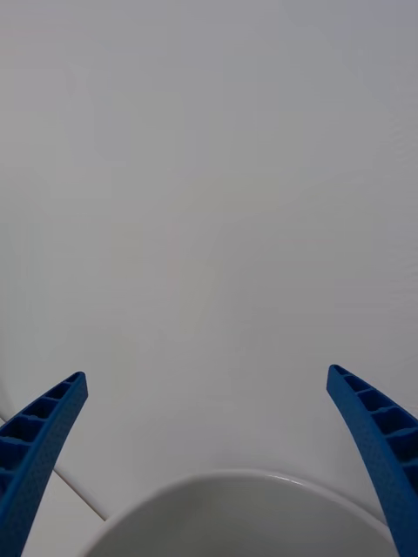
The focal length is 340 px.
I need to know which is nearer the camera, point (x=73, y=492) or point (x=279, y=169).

point (x=279, y=169)

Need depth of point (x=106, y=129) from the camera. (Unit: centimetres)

26.5

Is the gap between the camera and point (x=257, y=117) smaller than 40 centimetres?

Yes

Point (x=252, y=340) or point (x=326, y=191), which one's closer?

point (x=326, y=191)

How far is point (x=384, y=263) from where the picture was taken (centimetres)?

16.4

